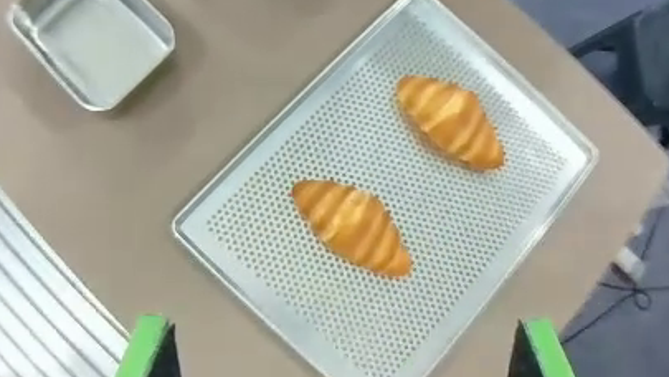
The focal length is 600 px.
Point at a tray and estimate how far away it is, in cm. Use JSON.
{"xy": [512, 245], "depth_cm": 65.5}
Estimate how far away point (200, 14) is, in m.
0.671
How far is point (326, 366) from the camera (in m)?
0.599
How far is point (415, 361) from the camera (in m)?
0.611
